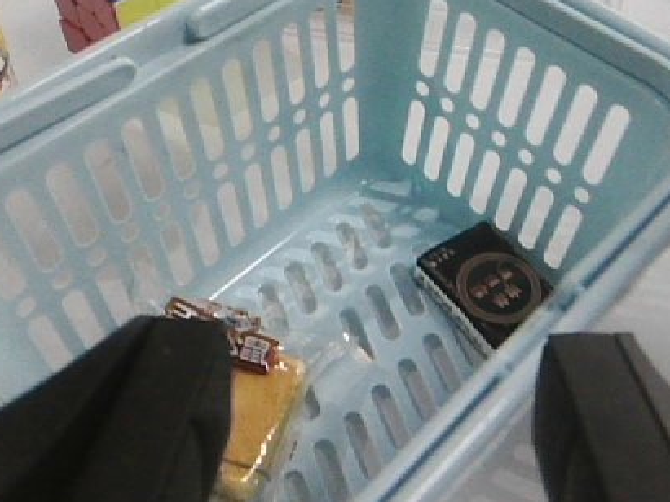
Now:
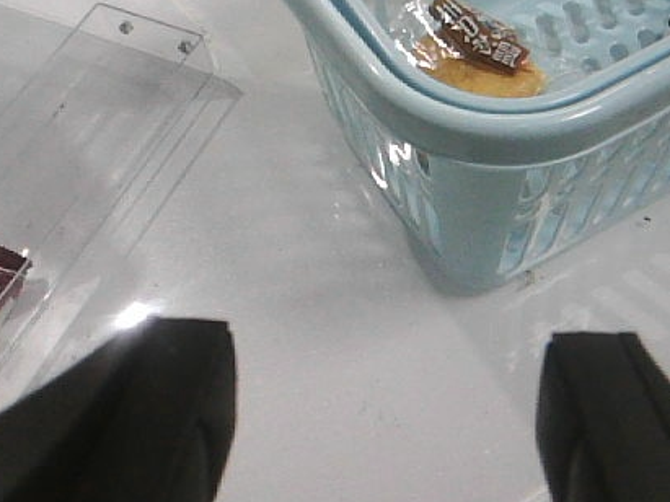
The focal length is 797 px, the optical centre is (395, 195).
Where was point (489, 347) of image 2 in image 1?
out of view
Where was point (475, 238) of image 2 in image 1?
out of view
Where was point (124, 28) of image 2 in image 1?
out of view
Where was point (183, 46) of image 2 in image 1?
out of view
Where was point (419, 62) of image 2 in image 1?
hidden
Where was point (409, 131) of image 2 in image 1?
out of view
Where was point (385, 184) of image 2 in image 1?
out of view
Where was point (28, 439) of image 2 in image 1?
on the gripper
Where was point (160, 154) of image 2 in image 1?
out of view
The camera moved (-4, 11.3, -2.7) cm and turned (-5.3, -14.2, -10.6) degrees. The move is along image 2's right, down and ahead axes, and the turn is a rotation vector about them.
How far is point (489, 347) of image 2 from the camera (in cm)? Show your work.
In image 1: out of view, so can't triangulate
Depth by eye: about 40.5 cm
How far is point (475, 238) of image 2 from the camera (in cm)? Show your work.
In image 1: out of view, so can't triangulate
Depth by eye: about 35.7 cm
